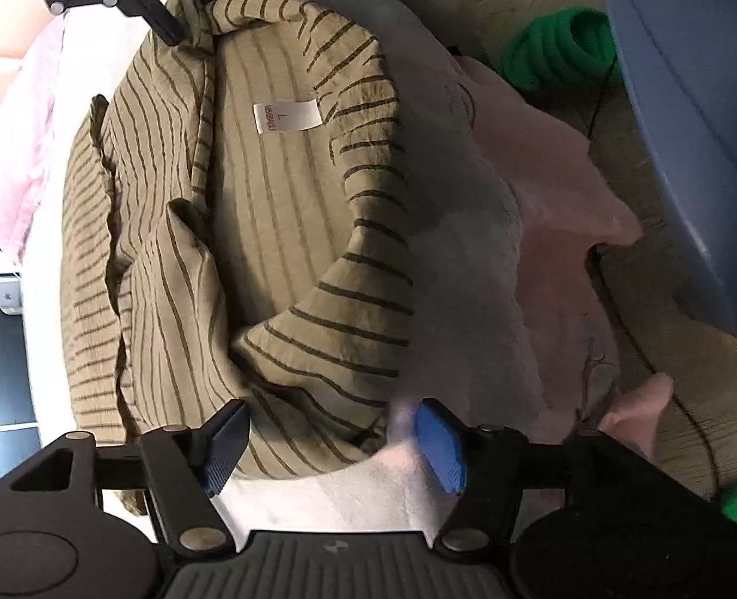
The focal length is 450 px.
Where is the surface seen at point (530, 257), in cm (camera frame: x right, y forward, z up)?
(9.2, 24.0, 2.4)

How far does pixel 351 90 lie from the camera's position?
6.16 inches

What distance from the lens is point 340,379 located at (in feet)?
0.469

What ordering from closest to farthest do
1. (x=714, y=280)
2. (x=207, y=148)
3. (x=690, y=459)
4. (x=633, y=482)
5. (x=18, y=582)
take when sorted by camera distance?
(x=18, y=582) < (x=633, y=482) < (x=714, y=280) < (x=207, y=148) < (x=690, y=459)

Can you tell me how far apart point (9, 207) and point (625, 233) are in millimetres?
1362

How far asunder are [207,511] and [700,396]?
0.615 meters

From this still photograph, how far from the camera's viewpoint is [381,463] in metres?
0.150

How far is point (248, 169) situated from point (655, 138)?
0.156 m

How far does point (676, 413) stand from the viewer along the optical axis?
0.476m

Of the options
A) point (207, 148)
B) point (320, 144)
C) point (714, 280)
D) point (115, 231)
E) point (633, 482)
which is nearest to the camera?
point (633, 482)

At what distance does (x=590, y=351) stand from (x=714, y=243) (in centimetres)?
18.7

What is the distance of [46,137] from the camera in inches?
28.95

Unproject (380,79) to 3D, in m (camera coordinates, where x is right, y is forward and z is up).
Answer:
(0.006, 0.154, 0.083)

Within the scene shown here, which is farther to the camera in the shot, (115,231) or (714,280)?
(115,231)

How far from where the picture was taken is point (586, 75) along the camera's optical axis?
1.570ft

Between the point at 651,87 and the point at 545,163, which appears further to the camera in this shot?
the point at 545,163

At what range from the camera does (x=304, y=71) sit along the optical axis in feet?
0.568

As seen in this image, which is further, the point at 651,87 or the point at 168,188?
the point at 168,188

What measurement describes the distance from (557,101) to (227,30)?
517 mm

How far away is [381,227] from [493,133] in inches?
6.21

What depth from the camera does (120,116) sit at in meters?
0.246

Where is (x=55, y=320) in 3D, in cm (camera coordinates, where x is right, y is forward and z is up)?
(-52.0, 61.0, -3.5)

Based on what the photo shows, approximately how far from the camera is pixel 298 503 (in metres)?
0.167
